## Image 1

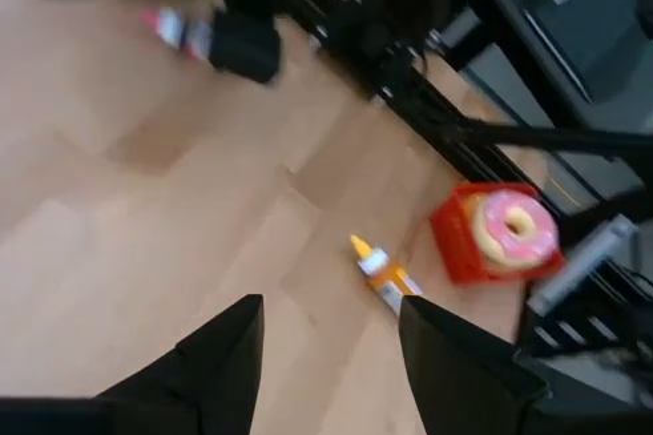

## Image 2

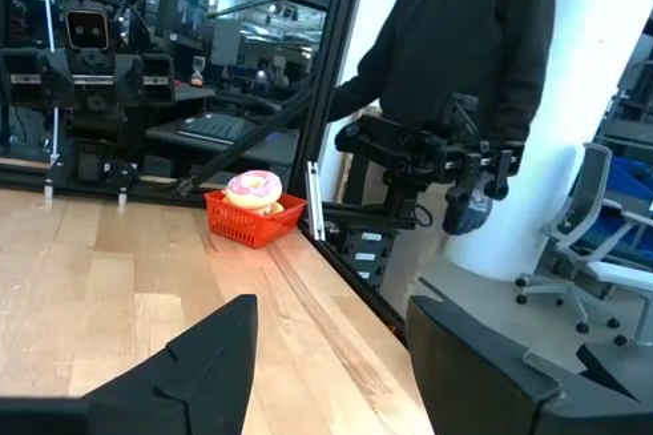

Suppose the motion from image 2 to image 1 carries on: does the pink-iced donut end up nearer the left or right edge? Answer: right
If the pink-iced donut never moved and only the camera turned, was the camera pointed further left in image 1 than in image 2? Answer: yes
